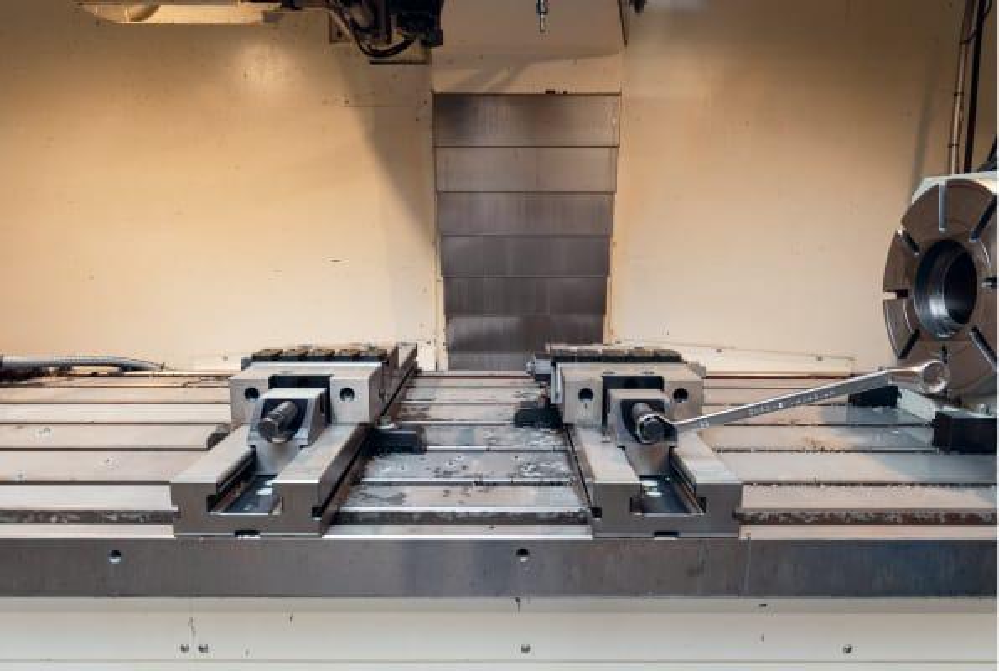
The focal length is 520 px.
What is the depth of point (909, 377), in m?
0.58
